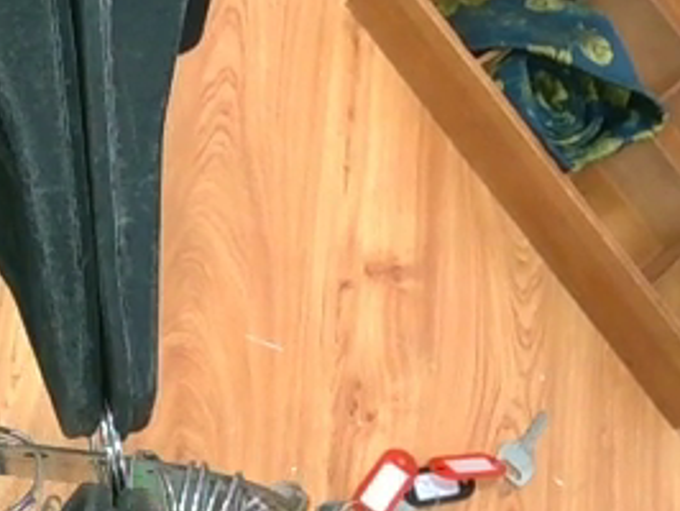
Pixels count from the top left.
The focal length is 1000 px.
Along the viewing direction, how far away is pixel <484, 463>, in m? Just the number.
0.583
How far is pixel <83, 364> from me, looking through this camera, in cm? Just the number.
13.5
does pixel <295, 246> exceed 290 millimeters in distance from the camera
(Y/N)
Y
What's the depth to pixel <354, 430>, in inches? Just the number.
22.0
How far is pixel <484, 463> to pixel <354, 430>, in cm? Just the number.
8.1
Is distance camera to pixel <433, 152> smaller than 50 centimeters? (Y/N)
N
